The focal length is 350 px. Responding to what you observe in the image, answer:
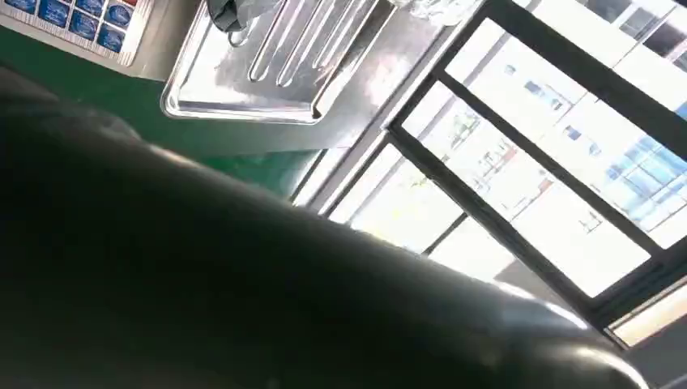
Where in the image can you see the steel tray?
(283, 73)

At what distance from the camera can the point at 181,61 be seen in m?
0.31

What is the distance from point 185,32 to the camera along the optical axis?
29.8 cm
